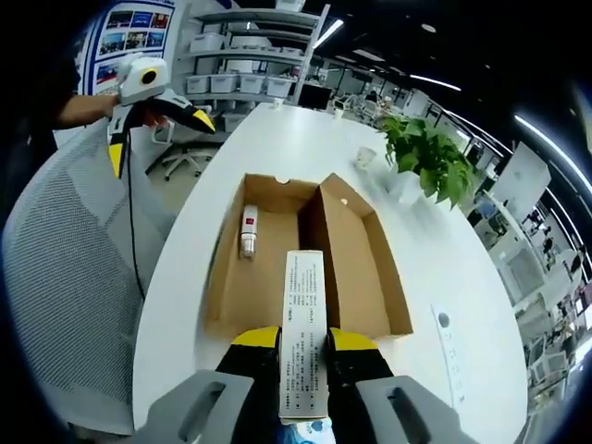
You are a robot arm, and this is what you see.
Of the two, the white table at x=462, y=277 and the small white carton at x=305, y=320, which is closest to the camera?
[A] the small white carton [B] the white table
A
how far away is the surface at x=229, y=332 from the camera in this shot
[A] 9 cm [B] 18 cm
B
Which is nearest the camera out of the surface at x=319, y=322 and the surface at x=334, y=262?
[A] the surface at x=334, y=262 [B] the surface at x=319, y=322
B
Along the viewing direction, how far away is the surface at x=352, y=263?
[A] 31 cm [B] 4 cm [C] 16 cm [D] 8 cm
A
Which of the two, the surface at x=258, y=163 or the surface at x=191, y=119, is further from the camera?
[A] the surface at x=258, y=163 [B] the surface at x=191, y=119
A
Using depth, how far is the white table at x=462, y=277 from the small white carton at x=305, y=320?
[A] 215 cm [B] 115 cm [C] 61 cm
C
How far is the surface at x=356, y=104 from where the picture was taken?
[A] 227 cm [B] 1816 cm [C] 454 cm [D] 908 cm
C
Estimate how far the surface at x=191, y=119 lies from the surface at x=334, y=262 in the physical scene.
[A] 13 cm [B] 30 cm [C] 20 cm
B
